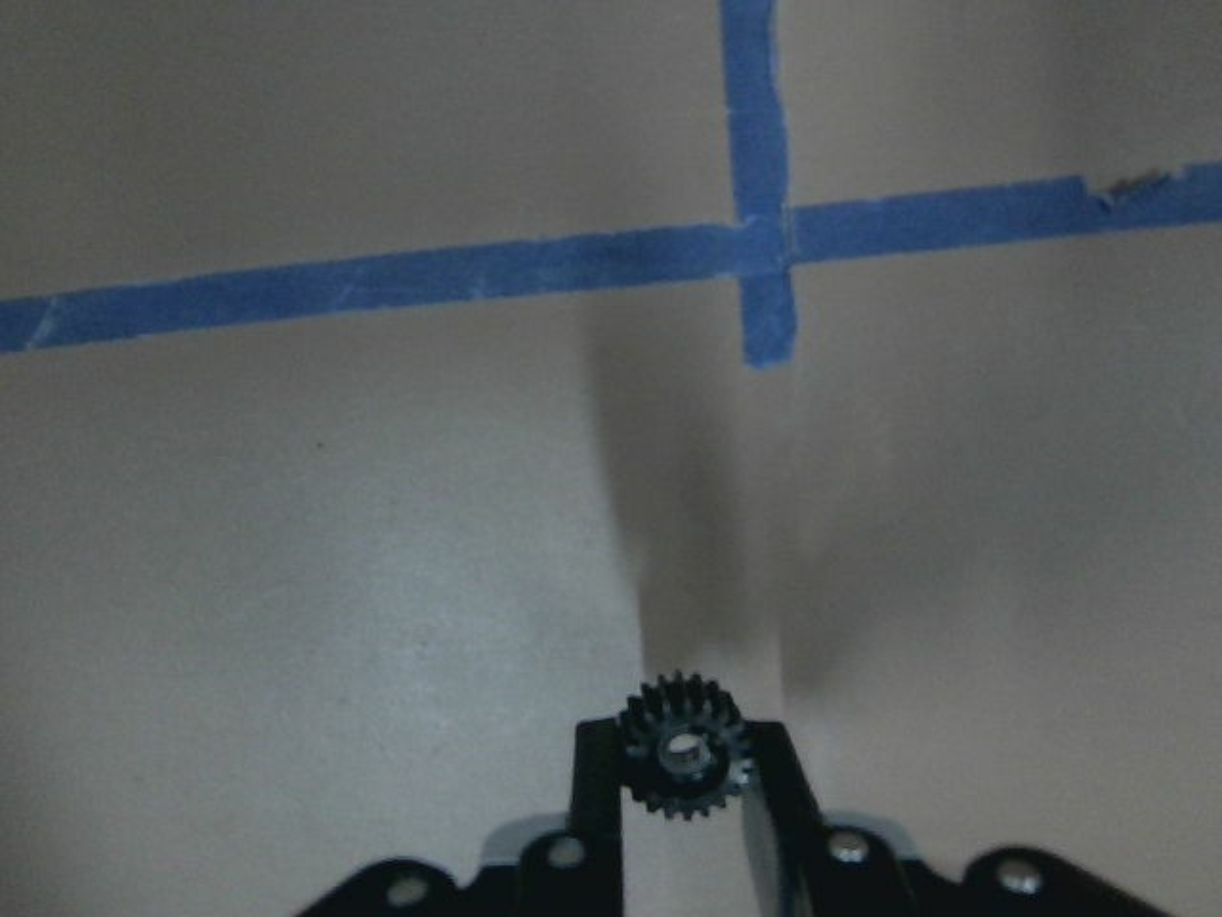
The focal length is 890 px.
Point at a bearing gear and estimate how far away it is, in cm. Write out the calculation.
Pixel: (680, 730)
Edge pixels: (677, 673), (693, 813)
Size in pixels = √((693 - 677)² + (813 - 673)²) = 141 px
Actual size ≈ 2.3 cm
Distance = focal length × actual size / size in pixels = 890 × 2.3 / 141 = 14.5 cm
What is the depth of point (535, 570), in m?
0.177
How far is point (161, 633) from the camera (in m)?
0.187
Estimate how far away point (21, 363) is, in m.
0.177
